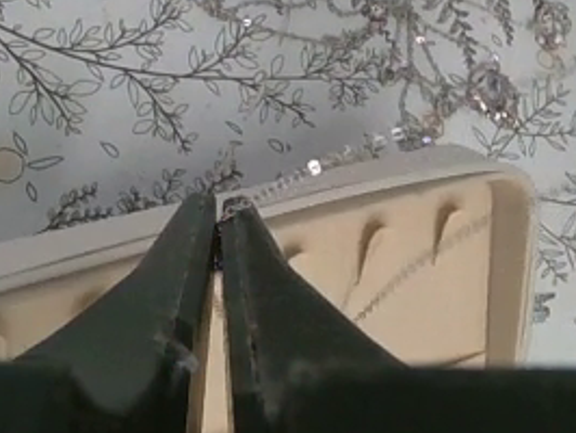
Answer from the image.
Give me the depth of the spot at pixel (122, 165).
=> 225 mm
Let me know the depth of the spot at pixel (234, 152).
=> 241 mm
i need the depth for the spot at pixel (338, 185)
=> 191 mm
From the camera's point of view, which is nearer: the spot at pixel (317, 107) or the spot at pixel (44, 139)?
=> The spot at pixel (44, 139)
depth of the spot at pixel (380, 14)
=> 262 mm
